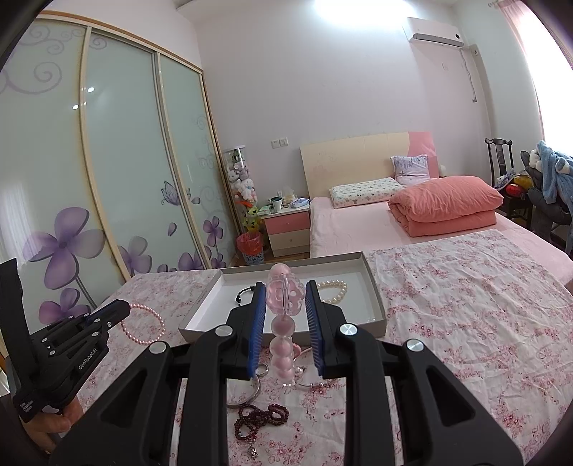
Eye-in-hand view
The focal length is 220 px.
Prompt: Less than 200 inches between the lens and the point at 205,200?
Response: yes

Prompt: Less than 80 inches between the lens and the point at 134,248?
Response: yes

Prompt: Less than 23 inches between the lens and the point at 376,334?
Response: yes

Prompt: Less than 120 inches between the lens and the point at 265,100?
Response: yes

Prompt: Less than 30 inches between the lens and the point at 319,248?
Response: no

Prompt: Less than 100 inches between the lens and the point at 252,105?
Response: yes

